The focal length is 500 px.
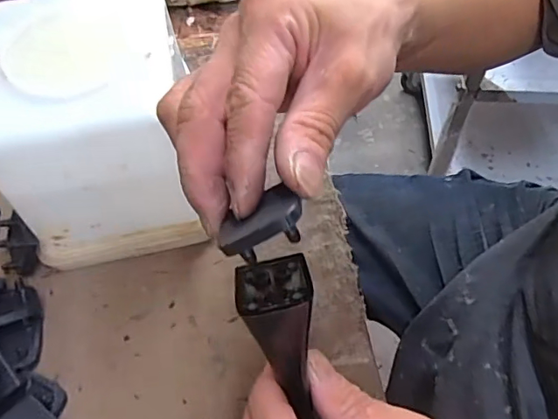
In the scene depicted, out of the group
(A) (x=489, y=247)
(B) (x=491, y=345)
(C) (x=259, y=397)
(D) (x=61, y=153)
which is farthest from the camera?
(A) (x=489, y=247)

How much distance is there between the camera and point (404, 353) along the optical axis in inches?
20.88

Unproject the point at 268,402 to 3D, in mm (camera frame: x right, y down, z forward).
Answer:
(-4, 79, 218)

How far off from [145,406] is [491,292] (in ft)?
1.046

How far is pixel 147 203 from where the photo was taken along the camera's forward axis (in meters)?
0.305

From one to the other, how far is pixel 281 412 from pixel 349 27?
0.159 metres

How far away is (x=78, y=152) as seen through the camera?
0.255 meters

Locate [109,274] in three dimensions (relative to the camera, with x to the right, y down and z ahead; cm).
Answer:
(-10.5, 3.9, 33.2)

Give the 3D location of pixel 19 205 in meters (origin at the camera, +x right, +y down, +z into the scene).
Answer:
(-0.138, -0.004, 0.285)

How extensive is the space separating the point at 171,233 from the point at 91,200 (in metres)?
0.057

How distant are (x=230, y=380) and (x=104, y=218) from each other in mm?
119

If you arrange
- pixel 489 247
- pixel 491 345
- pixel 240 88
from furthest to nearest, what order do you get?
pixel 489 247 → pixel 491 345 → pixel 240 88

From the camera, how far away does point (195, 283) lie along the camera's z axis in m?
0.322

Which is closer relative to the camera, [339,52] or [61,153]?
[339,52]

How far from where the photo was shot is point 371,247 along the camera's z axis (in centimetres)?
53.7

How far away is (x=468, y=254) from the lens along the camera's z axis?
495mm

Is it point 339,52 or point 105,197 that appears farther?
point 105,197

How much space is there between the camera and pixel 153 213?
1.034 feet

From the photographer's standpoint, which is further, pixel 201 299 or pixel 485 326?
pixel 485 326

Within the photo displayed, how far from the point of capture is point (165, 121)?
21.2cm

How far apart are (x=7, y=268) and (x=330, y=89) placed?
0.243m

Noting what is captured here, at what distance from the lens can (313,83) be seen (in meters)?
0.195

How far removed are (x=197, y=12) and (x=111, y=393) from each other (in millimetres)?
323
